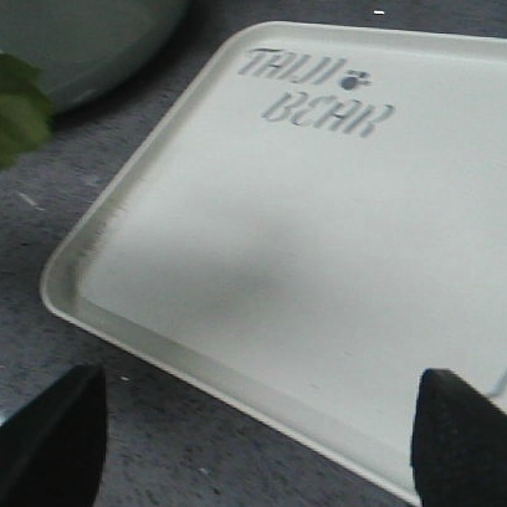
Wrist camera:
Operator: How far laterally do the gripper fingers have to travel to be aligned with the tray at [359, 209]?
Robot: Right by 5 centimeters
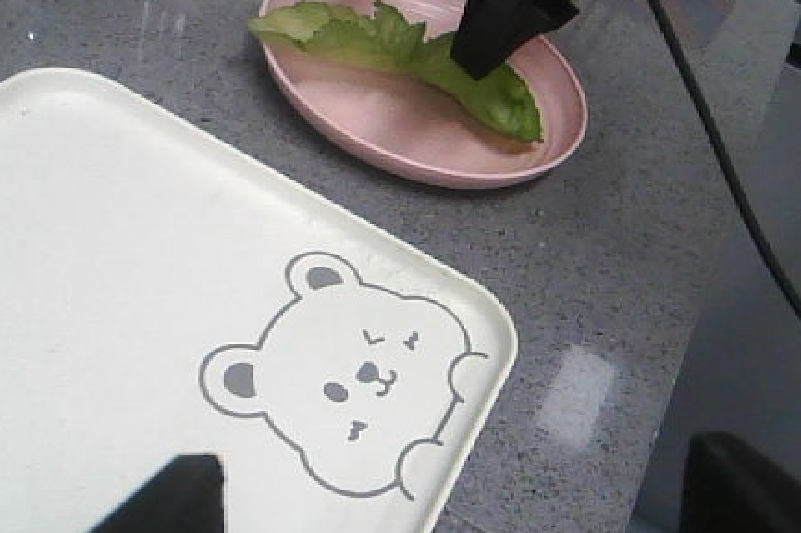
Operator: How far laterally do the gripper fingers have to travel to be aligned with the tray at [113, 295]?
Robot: Left by 13 centimeters
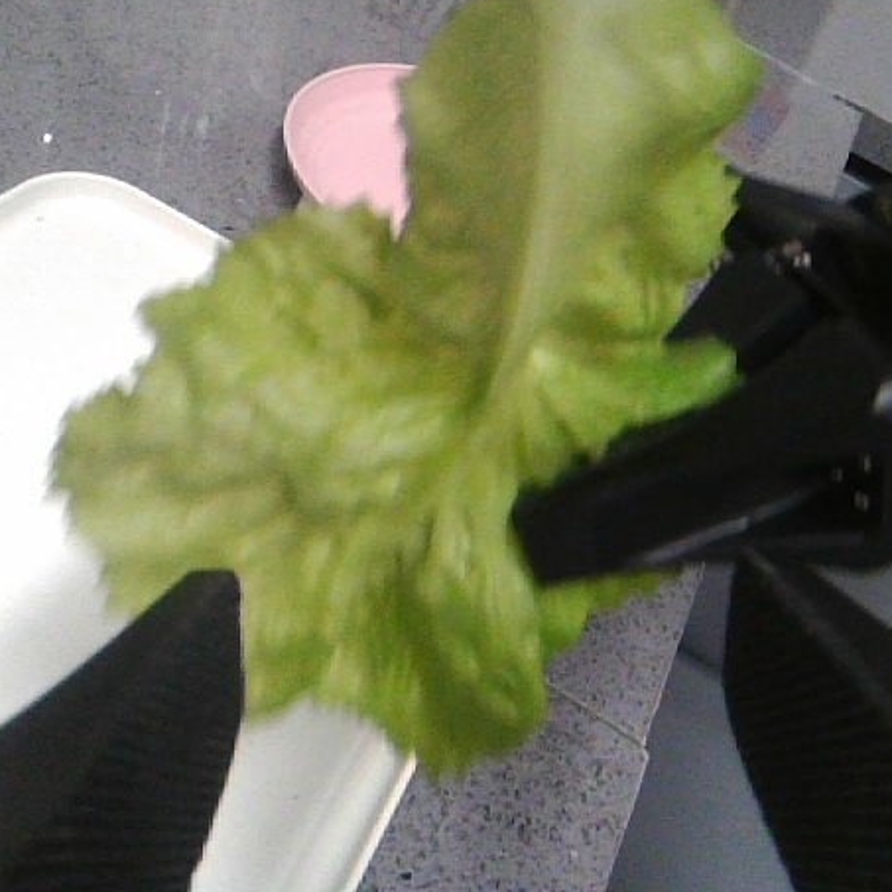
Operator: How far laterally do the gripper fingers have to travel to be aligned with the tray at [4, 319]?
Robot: Left by 18 centimeters
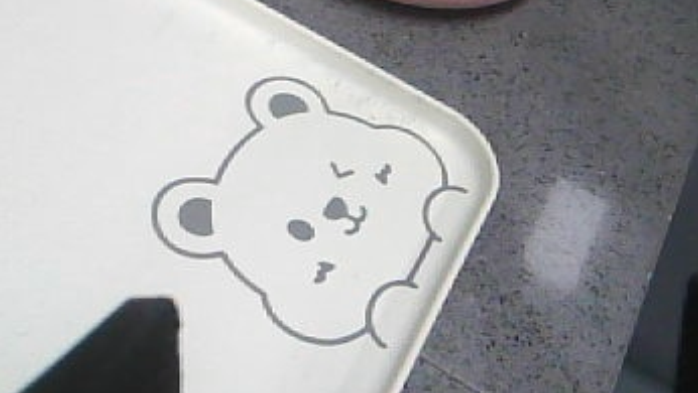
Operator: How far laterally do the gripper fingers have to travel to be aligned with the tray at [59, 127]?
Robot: Left by 13 centimeters
